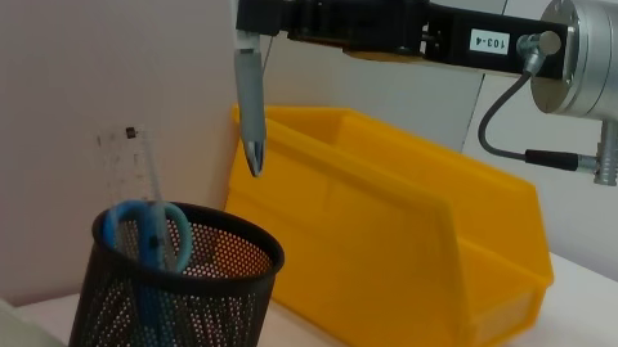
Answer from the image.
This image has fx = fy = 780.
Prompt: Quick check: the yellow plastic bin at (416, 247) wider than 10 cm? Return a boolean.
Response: True

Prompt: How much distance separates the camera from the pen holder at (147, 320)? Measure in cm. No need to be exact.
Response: 31 cm, roughly.

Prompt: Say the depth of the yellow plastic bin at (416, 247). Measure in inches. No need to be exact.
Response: 19 in from the camera.

